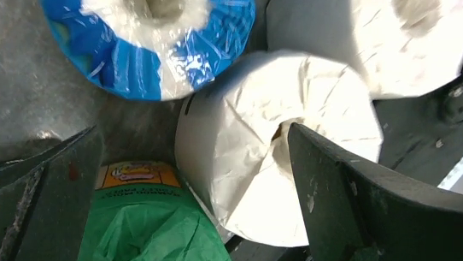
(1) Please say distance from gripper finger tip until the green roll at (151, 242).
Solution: about 0.058 metres
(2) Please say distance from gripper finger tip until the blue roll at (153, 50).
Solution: about 0.045 metres
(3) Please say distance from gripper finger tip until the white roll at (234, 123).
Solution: about 0.031 metres
